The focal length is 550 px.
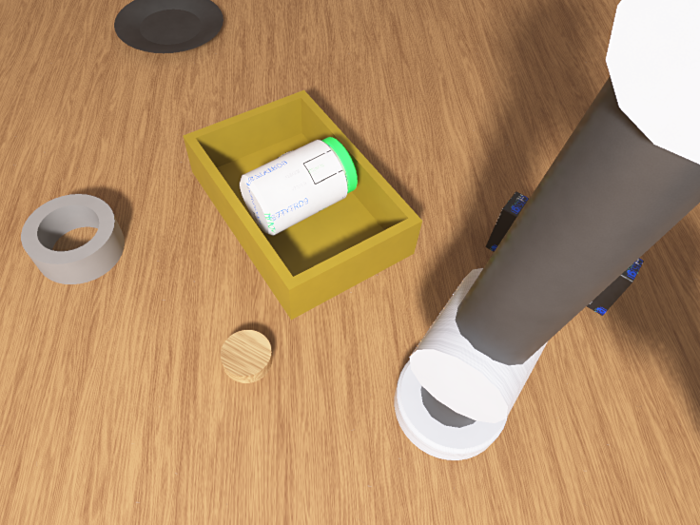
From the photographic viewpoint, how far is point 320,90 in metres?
0.969

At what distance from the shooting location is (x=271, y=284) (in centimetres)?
72.2

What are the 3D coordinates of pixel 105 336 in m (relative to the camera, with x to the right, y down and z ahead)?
(-0.304, 0.091, 0.689)

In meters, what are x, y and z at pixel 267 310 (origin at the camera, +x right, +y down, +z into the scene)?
(-0.107, 0.062, 0.721)

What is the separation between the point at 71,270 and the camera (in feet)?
2.302

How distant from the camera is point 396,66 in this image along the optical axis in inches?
40.14

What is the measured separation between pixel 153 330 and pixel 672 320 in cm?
68.3

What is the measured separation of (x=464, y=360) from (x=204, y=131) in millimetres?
524

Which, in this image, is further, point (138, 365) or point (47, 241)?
point (47, 241)

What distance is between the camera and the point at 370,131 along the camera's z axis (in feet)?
3.013

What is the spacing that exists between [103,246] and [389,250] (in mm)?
368

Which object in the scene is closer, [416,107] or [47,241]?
[47,241]

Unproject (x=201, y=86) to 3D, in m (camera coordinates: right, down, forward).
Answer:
(-0.258, -0.306, 0.959)

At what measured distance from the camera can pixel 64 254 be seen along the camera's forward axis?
69.5 cm

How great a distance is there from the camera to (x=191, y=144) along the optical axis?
0.777 m

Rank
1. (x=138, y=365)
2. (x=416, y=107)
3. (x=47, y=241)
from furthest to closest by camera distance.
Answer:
(x=416, y=107) → (x=47, y=241) → (x=138, y=365)

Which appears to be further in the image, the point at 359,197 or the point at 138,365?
the point at 359,197

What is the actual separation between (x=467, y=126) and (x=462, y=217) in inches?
7.94

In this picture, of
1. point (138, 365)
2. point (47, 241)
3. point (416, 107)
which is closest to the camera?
point (138, 365)

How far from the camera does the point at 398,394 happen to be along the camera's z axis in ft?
2.077

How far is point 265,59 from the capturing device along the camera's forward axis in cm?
101.0

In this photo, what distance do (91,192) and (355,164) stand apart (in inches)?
15.35

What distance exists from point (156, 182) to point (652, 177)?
0.720 m
